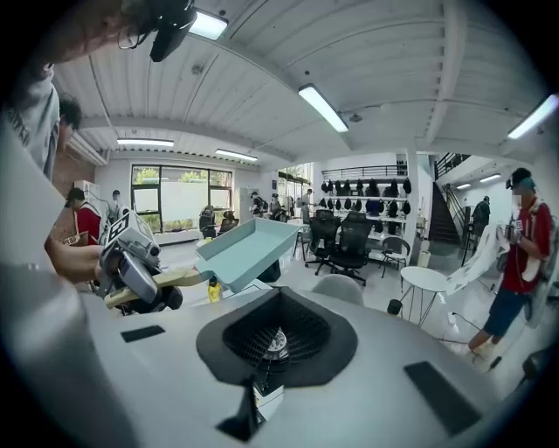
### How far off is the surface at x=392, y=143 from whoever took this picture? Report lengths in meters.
About 2.28 m from the camera.

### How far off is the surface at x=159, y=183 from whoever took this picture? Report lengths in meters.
About 3.21 m from the camera.

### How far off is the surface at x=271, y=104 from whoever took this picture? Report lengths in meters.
About 1.72 m from the camera.

